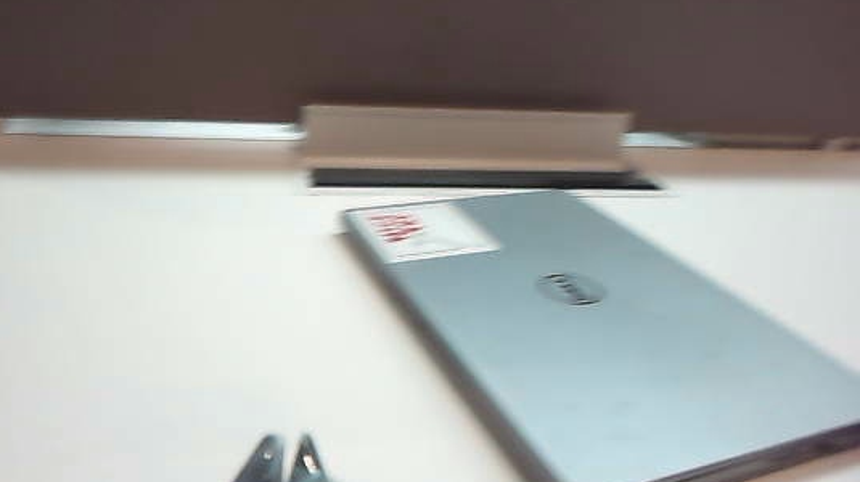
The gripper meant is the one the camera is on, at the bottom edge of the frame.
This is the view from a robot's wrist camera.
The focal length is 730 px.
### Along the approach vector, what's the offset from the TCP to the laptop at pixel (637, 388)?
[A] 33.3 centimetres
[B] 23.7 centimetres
[B] 23.7 centimetres

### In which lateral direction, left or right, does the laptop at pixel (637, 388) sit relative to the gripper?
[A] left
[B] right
[B] right

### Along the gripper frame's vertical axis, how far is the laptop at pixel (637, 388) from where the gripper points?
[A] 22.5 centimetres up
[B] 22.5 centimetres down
[B] 22.5 centimetres down

